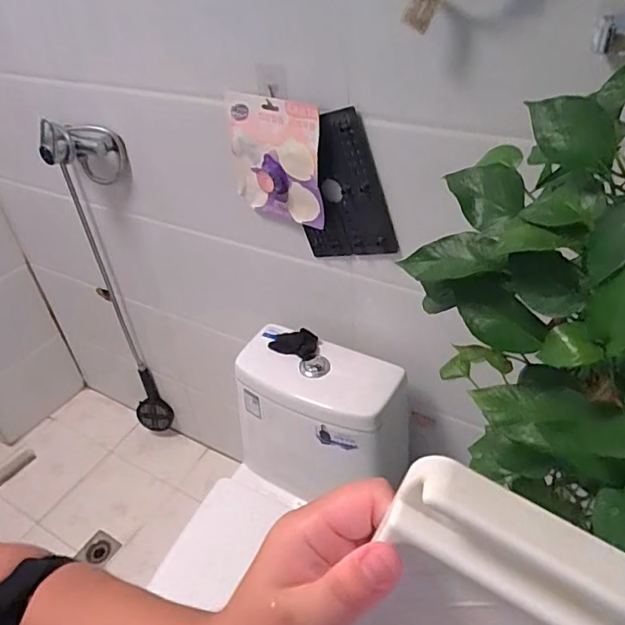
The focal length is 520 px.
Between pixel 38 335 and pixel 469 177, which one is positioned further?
pixel 38 335

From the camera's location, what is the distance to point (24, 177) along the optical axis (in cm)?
149.5

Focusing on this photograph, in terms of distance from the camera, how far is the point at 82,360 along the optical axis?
194.7 centimetres

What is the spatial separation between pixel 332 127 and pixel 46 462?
1.716m

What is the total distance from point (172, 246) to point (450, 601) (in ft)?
3.966

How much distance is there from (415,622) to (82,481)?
75.01 inches

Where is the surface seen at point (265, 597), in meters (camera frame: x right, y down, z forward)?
(-0.021, 0.125, 0.227)

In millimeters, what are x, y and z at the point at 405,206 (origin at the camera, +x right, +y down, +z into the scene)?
(161, -182, 894)

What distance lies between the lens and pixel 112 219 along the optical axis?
136.6 cm

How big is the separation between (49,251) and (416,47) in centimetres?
135.9

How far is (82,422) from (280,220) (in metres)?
1.446

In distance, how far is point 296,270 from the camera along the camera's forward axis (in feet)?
3.656

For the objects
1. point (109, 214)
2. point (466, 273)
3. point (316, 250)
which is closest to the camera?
point (466, 273)

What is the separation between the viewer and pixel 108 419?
2030 mm

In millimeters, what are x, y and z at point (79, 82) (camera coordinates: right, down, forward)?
(-509, -504, 1131)

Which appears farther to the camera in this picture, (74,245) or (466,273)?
(74,245)

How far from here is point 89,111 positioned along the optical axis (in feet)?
3.838

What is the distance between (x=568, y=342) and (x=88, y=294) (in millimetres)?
1619

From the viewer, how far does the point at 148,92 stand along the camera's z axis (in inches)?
41.65

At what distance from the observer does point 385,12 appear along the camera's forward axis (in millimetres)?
706

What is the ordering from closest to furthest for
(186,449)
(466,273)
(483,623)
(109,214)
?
(483,623), (466,273), (109,214), (186,449)

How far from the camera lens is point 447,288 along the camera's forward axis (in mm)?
493

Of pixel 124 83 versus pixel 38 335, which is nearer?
pixel 124 83
